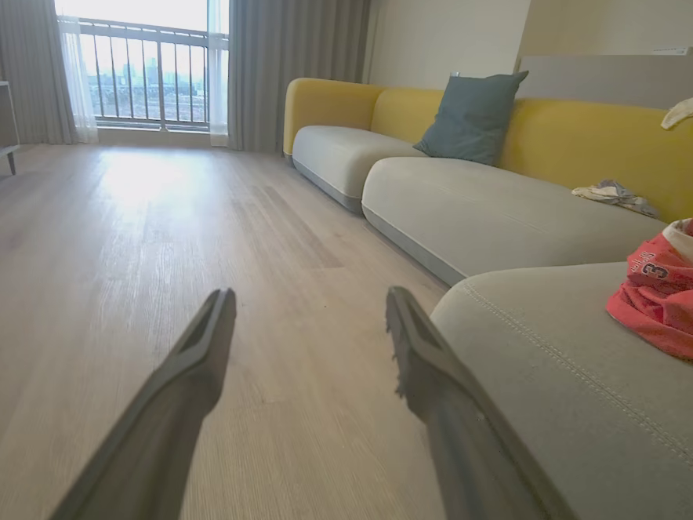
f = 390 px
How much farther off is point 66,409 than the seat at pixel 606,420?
0.28 m.
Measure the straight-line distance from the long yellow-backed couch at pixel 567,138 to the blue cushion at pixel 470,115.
0.47 m.
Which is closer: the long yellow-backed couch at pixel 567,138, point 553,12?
The long yellow-backed couch at pixel 567,138.
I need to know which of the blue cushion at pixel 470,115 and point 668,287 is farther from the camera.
The blue cushion at pixel 470,115.
